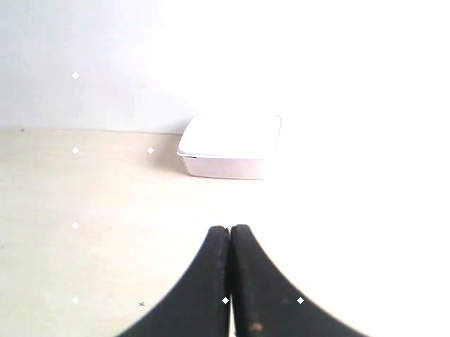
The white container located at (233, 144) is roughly 194 mm across.
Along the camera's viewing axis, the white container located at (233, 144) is 631 mm out.
